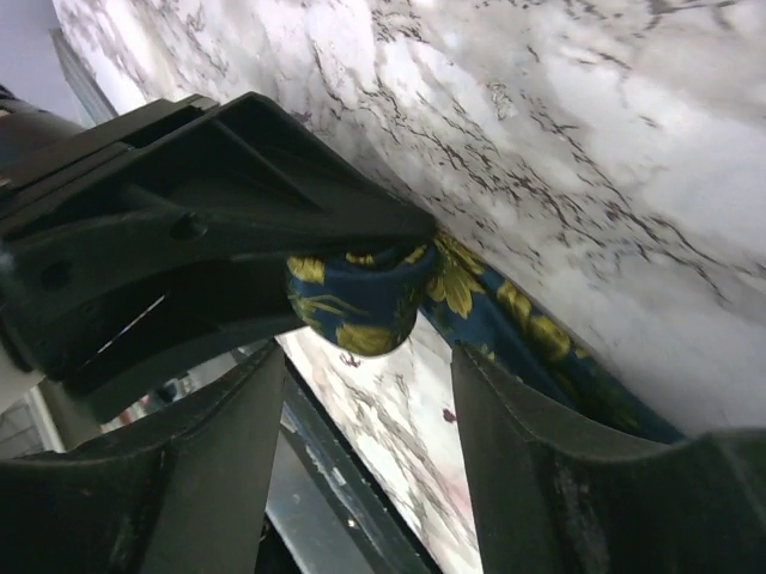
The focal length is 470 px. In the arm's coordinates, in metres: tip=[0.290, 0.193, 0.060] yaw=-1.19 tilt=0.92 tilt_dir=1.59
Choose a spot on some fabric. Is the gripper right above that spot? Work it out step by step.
Fabric: pixel (363, 299)
Spot straight below the gripper: (453, 304)
Error right in the picture ≈ -0.010 m
Error up in the picture ≈ 0.012 m
Picture right, in the arm's axes = (cos(yaw), sin(yaw)) = (cos(-1.19), sin(-1.19)) = (0.372, -0.928)
Picture up, in the arm's axes = (-sin(yaw), cos(yaw)) = (0.928, 0.372)
Move = error right × picture right + error up × picture up = -0.010 × (0.372, -0.928) + 0.012 × (0.928, 0.372) = (0.007, 0.014) m
Target = tip + move = (0.290, 0.193) + (0.007, 0.014) = (0.297, 0.207) m
Length of the move = √(0.007² + 0.014²) = 0.016 m
Lined up (within 0.02 m)? 0.016 < 0.02, so yes
